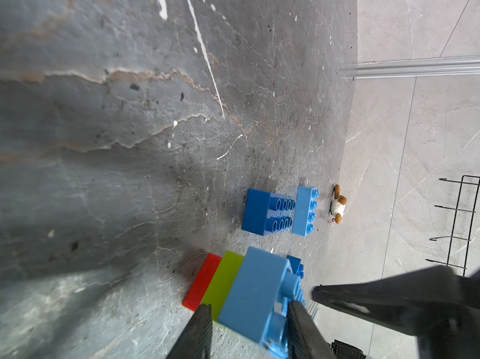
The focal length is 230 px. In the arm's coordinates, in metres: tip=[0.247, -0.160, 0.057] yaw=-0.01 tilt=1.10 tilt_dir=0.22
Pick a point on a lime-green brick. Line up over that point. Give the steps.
Lime-green brick: at (226, 274)
Where the gripper would land: (248, 318)
Offset right in the picture ≈ 0.015 m (as if seen from straight overhead; perspective puts the point's pixel left of the landing spot)
Offset up in the picture ≈ 0.005 m
Picture right, in the arm's axes = (cos(yaw), sin(yaw)) = (cos(-0.01), sin(-0.01)) = (1.000, -0.010)
Picture up, in the arm's axes = (-sin(yaw), cos(yaw)) = (0.010, 1.000)
Move = offset right × picture right + offset up × picture up = 0.015 × (1.000, -0.010) + 0.005 × (0.010, 1.000) = (0.015, 0.005) m
Goal = tip + move = (0.247, -0.160) + (0.015, 0.005) = (0.262, -0.155) m
Length of the move = √(0.015² + 0.005²) = 0.016 m
Lined up before the move (within 0.02 m)? 0.016 < 0.02, so yes
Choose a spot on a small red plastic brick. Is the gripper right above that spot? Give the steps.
Small red plastic brick: at (199, 284)
Where the gripper would land: (248, 318)
Offset right in the picture ≈ 0.019 m (as if seen from straight overhead; perspective puts the point's pixel left of the landing spot)
Offset up in the picture ≈ -0.010 m (as if seen from straight overhead; perspective puts the point's pixel above the landing spot)
Picture right, in the arm's axes = (cos(yaw), sin(yaw)) = (cos(-0.01), sin(-0.01)) = (1.000, -0.010)
Picture up, in the arm's axes = (-sin(yaw), cos(yaw)) = (0.010, 1.000)
Move = offset right × picture right + offset up × picture up = 0.019 × (1.000, -0.010) + (-0.010) × (0.010, 1.000) = (0.019, -0.010) m
Goal = tip + move = (0.247, -0.160) + (0.019, -0.010) = (0.266, -0.170) m
Length of the move = √(0.019² + (-0.010)²) = 0.021 m
Lined up (within 0.02 m)? 0.021 ≥ 0.02, so no
